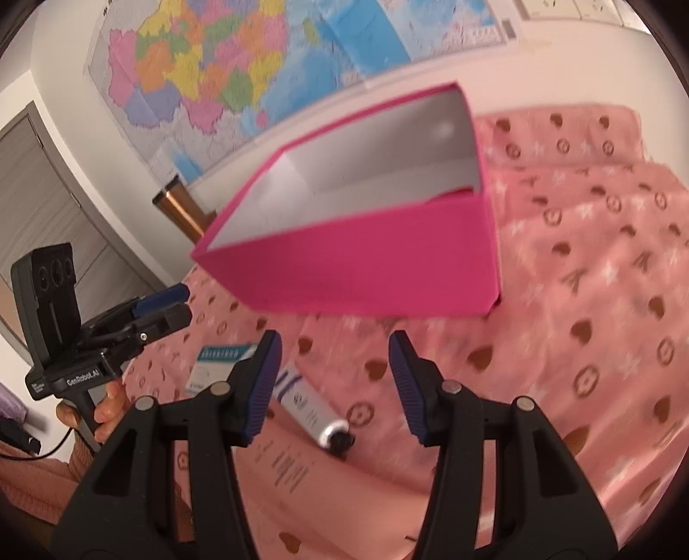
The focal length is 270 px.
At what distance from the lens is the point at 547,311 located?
136 millimetres

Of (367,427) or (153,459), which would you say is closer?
(153,459)

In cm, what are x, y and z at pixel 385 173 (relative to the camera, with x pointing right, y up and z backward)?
(7.5, 14.4, -37.1)

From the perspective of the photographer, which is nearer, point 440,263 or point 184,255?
point 440,263

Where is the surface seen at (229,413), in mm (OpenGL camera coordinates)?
(-32, -43, -67)

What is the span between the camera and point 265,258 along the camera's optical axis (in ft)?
0.683

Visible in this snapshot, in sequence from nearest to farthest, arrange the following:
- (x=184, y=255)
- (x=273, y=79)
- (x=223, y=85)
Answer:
(x=273, y=79) → (x=223, y=85) → (x=184, y=255)

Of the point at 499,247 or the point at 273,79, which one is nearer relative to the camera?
the point at 499,247

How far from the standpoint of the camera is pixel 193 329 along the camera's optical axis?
37.0cm

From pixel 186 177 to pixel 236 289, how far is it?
505mm

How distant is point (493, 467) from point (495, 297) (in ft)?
0.355

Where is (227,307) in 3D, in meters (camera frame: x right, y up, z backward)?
(-0.154, -0.054, -0.359)

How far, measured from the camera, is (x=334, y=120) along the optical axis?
365 mm

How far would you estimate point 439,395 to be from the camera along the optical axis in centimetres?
7.3

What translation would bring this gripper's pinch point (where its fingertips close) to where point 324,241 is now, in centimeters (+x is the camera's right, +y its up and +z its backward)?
(-0.7, 5.4, -3.5)

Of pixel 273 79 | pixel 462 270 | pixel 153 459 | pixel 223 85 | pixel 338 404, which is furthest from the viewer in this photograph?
pixel 223 85

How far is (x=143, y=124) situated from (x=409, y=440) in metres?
0.835

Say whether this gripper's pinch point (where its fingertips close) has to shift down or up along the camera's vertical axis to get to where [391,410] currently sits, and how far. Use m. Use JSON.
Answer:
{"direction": "down", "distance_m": 0.058}

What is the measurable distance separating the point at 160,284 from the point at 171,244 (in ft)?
1.395

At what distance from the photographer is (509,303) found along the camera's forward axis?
16.0 centimetres

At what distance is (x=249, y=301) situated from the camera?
0.993 ft

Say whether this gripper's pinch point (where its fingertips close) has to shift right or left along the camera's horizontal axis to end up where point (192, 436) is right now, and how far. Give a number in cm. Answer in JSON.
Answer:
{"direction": "left", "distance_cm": 3.9}

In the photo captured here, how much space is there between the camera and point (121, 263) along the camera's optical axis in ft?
3.634

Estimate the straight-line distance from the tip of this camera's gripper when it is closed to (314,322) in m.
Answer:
0.129

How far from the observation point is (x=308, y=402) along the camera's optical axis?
173 millimetres

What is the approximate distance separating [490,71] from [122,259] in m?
1.640

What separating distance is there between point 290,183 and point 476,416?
41.0cm
